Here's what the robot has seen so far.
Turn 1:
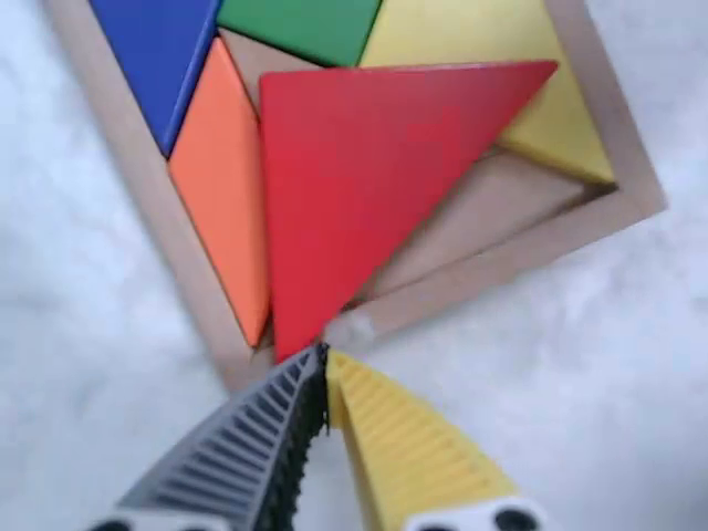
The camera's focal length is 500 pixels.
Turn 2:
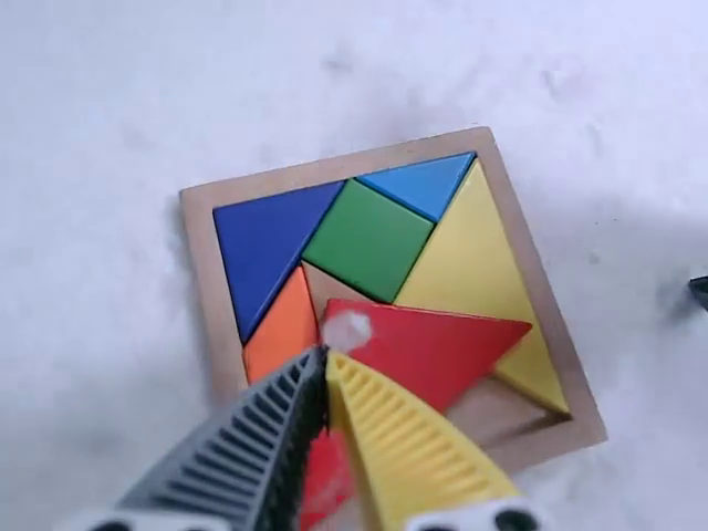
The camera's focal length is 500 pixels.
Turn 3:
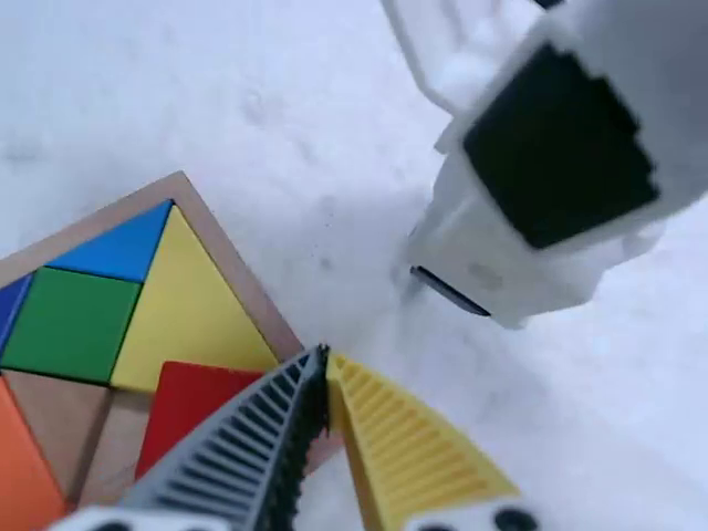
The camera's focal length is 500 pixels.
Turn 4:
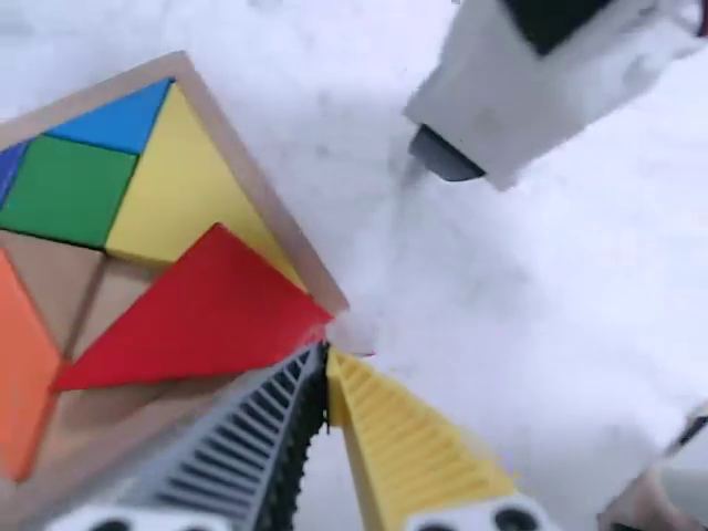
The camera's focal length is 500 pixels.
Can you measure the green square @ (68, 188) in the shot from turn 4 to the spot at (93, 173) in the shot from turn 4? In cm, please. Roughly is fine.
~1cm

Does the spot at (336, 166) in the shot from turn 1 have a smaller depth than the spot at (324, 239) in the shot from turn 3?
yes

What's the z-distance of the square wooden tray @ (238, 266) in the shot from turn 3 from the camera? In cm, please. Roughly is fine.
~19cm

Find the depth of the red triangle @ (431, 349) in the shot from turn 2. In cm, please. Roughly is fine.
~17cm

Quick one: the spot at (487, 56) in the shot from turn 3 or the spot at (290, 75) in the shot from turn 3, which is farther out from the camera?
the spot at (290, 75) in the shot from turn 3

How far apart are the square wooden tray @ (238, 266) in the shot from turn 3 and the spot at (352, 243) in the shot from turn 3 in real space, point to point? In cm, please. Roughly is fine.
~5cm

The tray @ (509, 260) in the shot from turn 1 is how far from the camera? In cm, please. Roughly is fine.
~13cm

